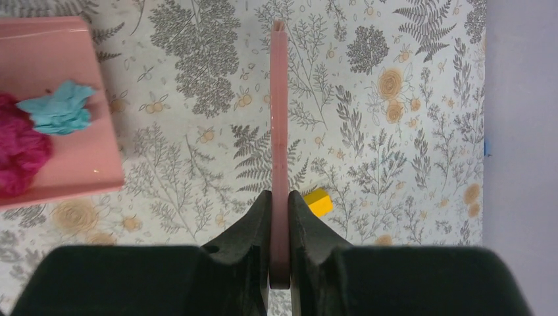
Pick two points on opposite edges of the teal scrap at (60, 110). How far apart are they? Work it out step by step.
Physical size ≈ 3.6 cm
Endpoints: (53, 93), (71, 132)
Apparent size = √((71 - 53)² + (132 - 93)²) = 43 px
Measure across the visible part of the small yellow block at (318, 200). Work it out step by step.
Physical size ≈ 3.6 cm
Endpoints: (311, 190), (326, 212)
Apparent size = √((326 - 311)² + (212 - 190)²) = 27 px
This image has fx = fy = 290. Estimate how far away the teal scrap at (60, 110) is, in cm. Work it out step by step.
Depth = focal length × physical size / apparent size = 290 × 3.6 / 43 = 24.3 cm
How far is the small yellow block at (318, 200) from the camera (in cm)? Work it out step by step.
Depth = focal length × physical size / apparent size = 290 × 3.6 / 27 = 38.7 cm
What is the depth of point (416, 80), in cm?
40.1
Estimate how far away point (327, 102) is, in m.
0.362
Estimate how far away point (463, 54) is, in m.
0.418
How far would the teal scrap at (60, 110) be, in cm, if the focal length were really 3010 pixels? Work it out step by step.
Depth = focal length × physical size / apparent size = 3010 × 3.6 / 43 = 252.0 cm
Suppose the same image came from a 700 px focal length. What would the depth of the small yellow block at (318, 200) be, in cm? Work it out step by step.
Depth = focal length × physical size / apparent size = 700 × 3.6 / 27 = 93.3 cm
